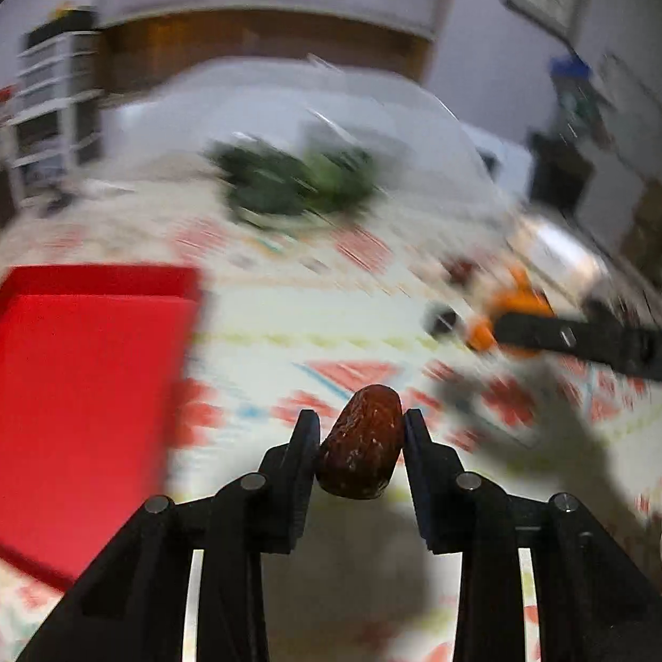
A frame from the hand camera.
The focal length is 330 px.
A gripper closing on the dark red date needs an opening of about 1.0 in.
